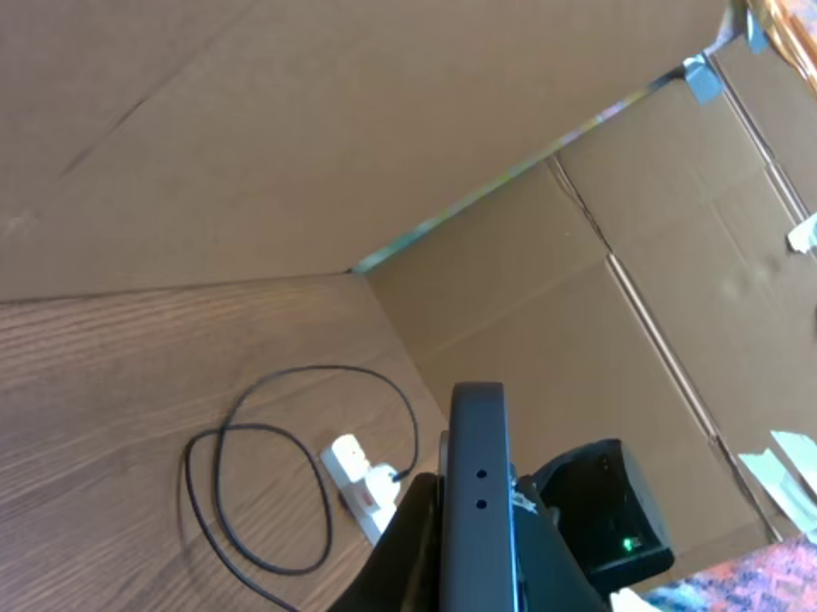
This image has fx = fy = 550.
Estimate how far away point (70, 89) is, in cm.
31.3
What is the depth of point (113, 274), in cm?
53.9
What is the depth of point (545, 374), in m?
1.057
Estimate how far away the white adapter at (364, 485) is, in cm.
70.7
